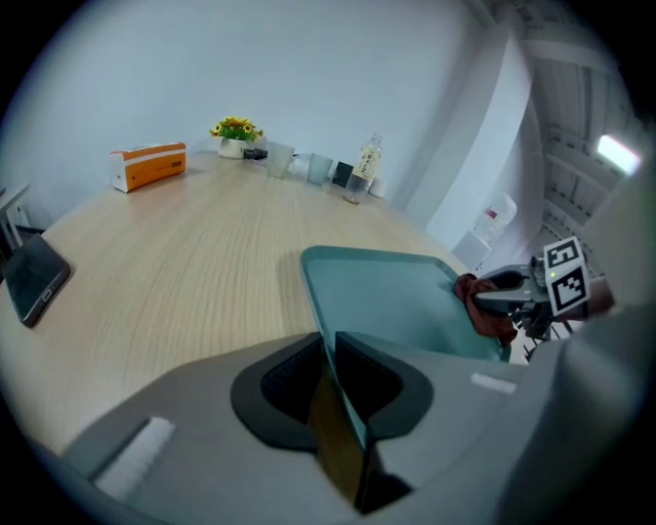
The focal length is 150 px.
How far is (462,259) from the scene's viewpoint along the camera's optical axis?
4.167 feet

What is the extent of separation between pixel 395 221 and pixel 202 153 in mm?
848

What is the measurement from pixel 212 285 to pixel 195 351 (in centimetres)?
5.5

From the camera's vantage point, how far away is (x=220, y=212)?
195mm

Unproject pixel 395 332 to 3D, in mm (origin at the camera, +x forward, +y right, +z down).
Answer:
(140, 69, 73)

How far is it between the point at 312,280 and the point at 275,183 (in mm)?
345

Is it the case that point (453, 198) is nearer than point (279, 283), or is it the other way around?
point (279, 283)

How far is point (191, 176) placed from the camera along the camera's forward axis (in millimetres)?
262

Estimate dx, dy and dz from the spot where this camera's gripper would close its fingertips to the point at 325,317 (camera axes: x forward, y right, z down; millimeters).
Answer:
(18, -9, -4)

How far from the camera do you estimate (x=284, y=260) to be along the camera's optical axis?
0.165 metres

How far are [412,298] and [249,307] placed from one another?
0.194m

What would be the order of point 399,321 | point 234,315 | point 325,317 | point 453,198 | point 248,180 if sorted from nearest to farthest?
point 234,315 → point 325,317 → point 399,321 → point 248,180 → point 453,198

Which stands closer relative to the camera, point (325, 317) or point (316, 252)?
point (325, 317)

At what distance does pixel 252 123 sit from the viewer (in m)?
0.548

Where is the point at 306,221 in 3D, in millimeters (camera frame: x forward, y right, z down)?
(257, -33, -65)

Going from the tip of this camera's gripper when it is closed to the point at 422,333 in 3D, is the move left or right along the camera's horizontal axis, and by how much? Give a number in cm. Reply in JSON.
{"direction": "right", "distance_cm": 10.1}

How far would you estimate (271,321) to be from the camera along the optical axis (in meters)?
0.109

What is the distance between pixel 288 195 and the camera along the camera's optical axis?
33.5 cm

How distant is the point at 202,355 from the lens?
7.2cm

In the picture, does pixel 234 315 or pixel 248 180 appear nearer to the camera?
pixel 234 315

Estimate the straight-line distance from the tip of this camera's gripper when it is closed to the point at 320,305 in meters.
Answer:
0.033

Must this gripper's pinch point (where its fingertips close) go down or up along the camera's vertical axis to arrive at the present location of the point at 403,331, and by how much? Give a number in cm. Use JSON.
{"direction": "down", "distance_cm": 2.0}

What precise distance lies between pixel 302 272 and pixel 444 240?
1.345 meters

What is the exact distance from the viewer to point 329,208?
1.157 feet

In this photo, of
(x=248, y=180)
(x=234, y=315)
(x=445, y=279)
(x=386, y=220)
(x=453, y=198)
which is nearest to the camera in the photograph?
(x=234, y=315)

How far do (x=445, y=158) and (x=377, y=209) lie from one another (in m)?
0.848

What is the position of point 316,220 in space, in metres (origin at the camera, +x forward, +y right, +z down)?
(0.273, -0.019, -0.071)
